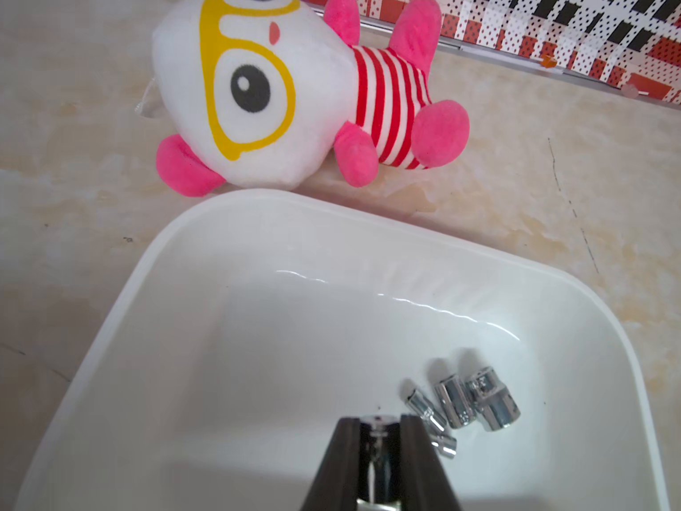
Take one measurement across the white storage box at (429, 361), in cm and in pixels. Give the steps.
Physical size ≈ 24.9 cm
Edges: (83, 361), (637, 361)
Size in the image = 637 - 83 = 554 px
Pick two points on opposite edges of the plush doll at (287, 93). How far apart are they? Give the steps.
Physical size ≈ 17.6 cm
Edges: (162, 99), (428, 88)
Size in the image = √((428 - 162)² + (99 - 88)²) = 266 px
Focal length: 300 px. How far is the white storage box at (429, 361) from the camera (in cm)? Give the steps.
Distance = focal length × physical size / size in the image = 300 × 24.9 / 554 = 13.5 cm
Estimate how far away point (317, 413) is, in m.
0.174
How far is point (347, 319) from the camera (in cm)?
19.6
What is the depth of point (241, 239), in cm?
16.9
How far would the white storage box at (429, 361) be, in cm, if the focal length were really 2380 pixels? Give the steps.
Distance = focal length × physical size / size in the image = 2380 × 24.9 / 554 = 107.0 cm
